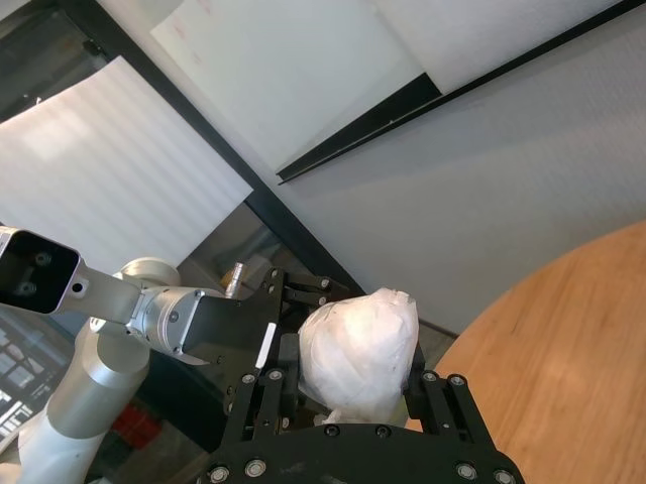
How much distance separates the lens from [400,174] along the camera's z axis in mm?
1010

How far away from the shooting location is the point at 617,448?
328 millimetres

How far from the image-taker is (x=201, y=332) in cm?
27.0

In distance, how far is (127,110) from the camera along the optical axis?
1987 millimetres

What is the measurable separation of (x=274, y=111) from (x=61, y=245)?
118.5cm

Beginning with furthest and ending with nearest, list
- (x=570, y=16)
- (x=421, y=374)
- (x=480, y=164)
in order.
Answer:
(x=480, y=164)
(x=570, y=16)
(x=421, y=374)

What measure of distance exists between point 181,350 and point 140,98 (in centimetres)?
209.1

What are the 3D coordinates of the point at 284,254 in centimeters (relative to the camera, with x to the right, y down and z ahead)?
(-25.1, 6.6, 258.0)

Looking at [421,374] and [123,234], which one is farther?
[123,234]

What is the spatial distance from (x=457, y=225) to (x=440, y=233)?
10.6 centimetres

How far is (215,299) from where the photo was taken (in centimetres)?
27.4

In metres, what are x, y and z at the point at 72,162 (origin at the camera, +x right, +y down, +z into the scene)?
(-1.197, -0.389, 1.883)

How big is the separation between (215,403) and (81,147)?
5.167ft

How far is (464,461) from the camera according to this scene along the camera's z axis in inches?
3.67

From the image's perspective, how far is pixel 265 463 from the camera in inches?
3.70

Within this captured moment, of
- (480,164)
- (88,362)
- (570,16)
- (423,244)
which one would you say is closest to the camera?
(88,362)

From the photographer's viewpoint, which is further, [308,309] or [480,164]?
[480,164]

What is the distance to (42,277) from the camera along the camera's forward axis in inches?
8.86

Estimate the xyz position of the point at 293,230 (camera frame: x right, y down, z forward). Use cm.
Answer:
(-17.8, -8.3, 239.3)

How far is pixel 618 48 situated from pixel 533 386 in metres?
0.371

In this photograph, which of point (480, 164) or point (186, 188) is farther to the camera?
point (186, 188)

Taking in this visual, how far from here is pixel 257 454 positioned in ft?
0.317

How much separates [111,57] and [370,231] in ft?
5.342
